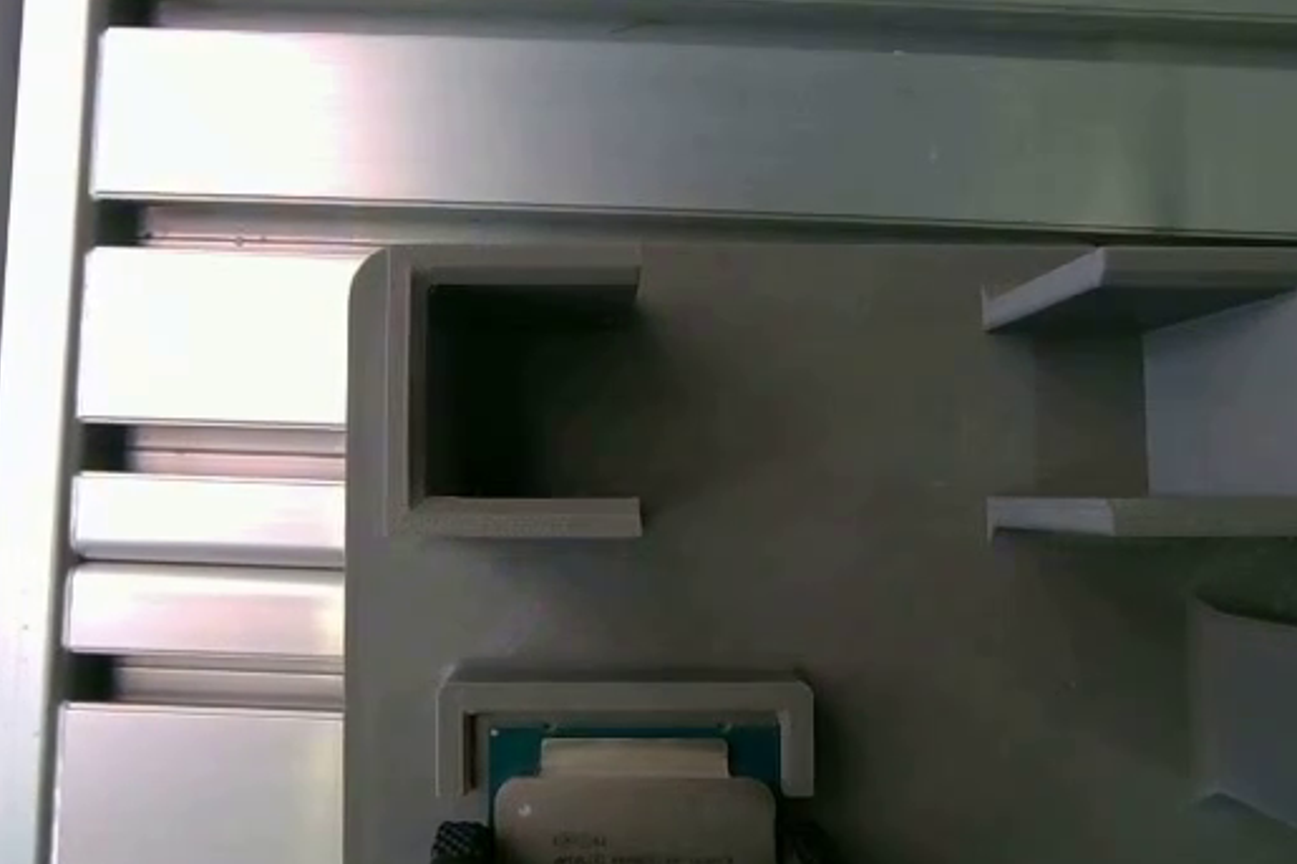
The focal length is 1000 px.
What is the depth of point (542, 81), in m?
0.175
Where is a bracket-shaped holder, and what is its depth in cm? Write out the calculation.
Location: (1242, 328)
Endpoints: (1169, 250), (1169, 535)
Apparent span = 535 − 250 = 285 px
True span ≈ 3.7 cm
Depth = focal length × true span / apparent span = 1000 × 3.7 / 285 = 13.0 cm
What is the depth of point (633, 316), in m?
0.167
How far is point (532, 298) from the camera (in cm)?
14.1
